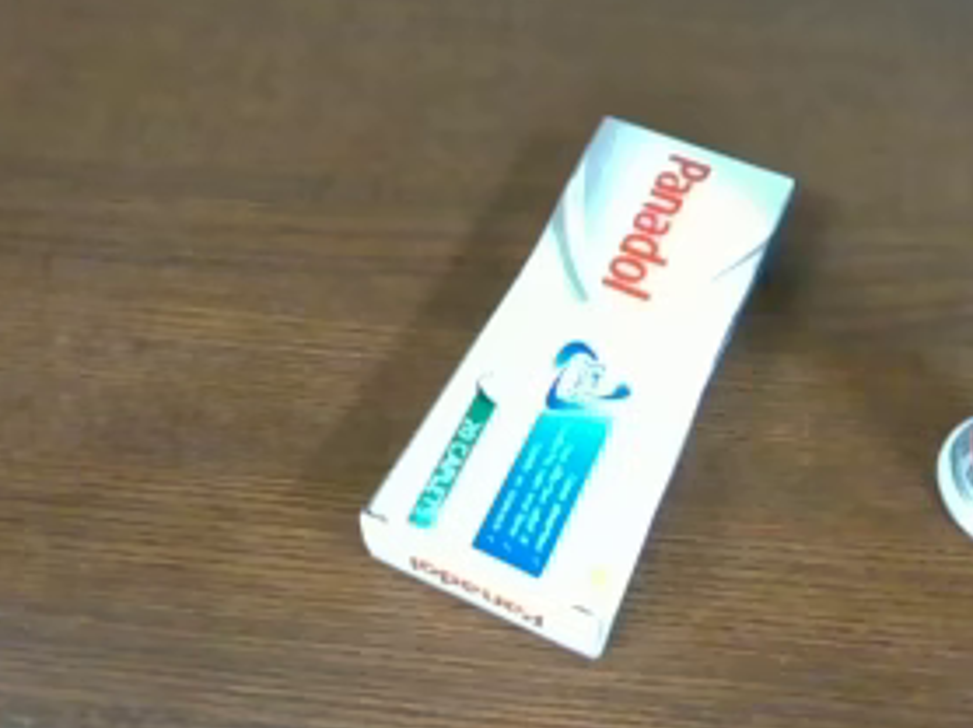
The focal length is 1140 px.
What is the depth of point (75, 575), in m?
0.233
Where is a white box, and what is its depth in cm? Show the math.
Location: (509, 512)
Endpoints: (481, 332), (692, 419)
Size in pixels = √((692 − 481)² + (419 − 332)²) = 228 px
Real size ≈ 4.7 cm
Depth = focal length × real size ÷ size in pixels = 1140 × 4.7 ÷ 228 = 23.5 cm
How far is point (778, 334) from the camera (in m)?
0.279
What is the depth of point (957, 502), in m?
0.246
